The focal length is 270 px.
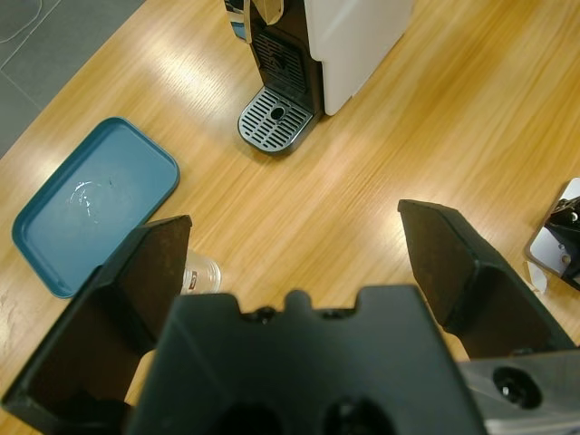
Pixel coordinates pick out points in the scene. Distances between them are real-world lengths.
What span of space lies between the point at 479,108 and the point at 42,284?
62.6 centimetres

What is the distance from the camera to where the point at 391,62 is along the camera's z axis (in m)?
0.37

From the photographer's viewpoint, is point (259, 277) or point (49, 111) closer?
point (259, 277)

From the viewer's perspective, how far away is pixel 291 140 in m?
0.33

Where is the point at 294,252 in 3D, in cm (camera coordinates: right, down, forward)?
(-0.2, 2.1, 32.8)

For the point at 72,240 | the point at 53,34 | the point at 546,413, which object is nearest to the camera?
the point at 546,413

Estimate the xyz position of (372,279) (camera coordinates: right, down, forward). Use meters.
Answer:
(0.087, 0.051, 0.309)

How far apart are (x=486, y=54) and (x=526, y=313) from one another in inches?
17.07

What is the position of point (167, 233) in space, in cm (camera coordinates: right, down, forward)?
(-4.8, -0.1, 10.1)

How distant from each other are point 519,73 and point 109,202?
57.4 centimetres

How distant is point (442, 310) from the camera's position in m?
0.09

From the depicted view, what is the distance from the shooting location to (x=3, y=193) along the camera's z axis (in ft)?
1.35

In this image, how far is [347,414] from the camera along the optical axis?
0.131ft

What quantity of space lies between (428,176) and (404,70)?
6.13 inches

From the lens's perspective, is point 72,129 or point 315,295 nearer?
point 315,295

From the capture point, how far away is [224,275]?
0.33 m

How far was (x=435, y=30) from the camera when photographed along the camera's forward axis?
1.211 ft

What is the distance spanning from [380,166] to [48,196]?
0.47 metres

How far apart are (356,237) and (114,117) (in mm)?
390

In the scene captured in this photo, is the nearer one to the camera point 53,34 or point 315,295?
point 315,295

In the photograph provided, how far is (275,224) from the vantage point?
339mm

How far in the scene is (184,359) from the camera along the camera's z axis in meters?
0.05

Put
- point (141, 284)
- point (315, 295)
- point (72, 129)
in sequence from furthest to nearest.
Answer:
point (72, 129) → point (315, 295) → point (141, 284)
